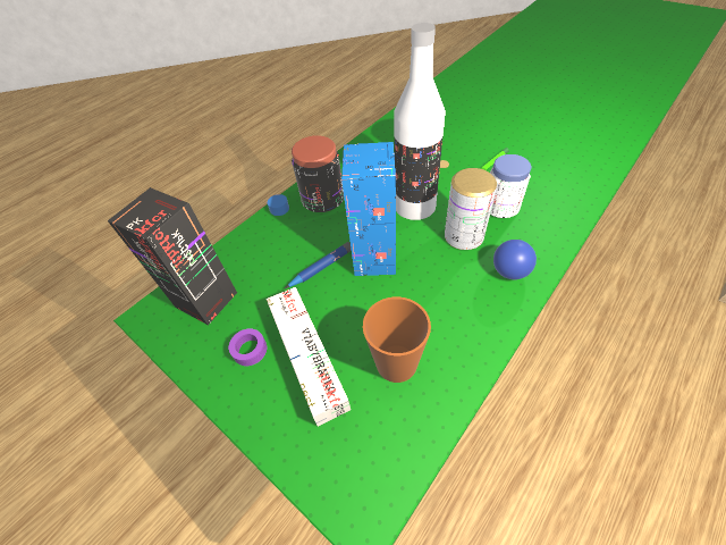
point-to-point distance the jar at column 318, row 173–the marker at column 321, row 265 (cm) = 16
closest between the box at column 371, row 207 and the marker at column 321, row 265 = box
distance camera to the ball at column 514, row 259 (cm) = 58
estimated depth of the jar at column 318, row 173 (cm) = 67
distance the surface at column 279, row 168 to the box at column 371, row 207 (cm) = 162
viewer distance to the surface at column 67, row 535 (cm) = 108
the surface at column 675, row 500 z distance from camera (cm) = 104
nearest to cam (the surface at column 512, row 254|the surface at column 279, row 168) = surface at column 512, row 254
